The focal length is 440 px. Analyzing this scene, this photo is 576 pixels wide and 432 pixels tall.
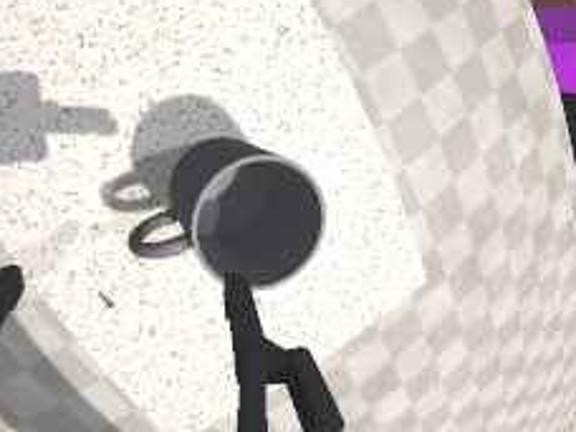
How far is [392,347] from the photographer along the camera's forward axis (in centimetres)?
45.2

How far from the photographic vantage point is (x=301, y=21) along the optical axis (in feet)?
1.049

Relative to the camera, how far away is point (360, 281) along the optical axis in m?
0.407

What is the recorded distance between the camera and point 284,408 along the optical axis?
42.1 centimetres

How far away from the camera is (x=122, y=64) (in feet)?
0.911

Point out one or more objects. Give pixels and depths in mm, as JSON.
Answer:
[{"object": "mug", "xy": [238, 213], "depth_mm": 337}]

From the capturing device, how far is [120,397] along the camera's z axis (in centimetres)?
35.0

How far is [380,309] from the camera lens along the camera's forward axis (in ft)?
1.402
